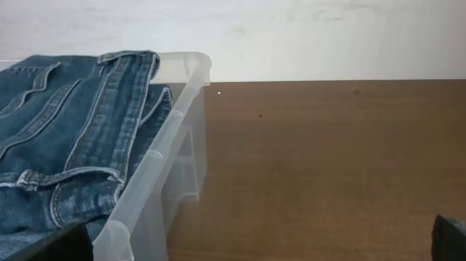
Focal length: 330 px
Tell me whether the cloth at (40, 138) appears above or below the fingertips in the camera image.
above

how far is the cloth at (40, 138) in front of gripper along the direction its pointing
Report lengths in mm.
142mm

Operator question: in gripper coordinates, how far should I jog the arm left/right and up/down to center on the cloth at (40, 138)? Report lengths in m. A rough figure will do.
left by 0.16m / down by 0.04m

